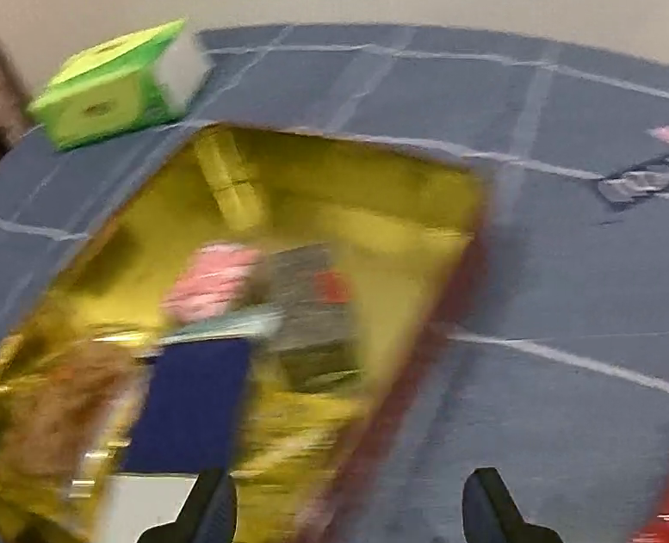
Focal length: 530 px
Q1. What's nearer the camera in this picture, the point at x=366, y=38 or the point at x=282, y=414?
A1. The point at x=282, y=414

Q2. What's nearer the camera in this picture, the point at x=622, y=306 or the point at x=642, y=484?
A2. The point at x=642, y=484

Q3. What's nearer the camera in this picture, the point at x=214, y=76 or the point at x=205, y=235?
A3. The point at x=205, y=235

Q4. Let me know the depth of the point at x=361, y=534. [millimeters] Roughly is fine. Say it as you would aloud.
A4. One hundred eighty-three millimetres

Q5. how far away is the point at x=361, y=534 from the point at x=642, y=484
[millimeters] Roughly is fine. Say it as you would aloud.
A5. One hundred thirteen millimetres

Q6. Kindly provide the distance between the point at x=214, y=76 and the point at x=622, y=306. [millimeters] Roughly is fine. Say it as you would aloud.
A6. Three hundred eighty-seven millimetres

